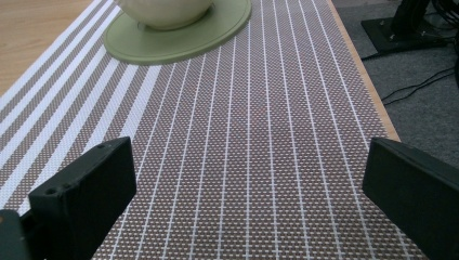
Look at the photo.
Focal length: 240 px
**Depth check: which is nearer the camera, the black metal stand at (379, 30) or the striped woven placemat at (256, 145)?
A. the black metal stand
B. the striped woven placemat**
B

